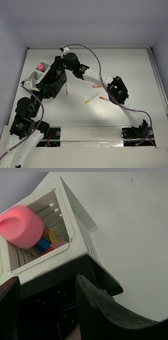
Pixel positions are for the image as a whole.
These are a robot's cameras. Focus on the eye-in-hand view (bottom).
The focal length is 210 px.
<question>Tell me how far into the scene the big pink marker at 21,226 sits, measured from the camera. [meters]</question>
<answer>0.206</answer>
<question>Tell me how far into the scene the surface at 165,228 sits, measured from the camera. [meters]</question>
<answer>0.308</answer>
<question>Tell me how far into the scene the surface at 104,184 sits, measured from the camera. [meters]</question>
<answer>0.378</answer>
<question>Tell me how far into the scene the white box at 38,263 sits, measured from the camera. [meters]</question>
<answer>0.205</answer>
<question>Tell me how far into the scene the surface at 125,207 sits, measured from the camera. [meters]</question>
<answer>0.345</answer>
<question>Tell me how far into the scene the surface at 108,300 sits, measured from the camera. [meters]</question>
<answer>0.099</answer>
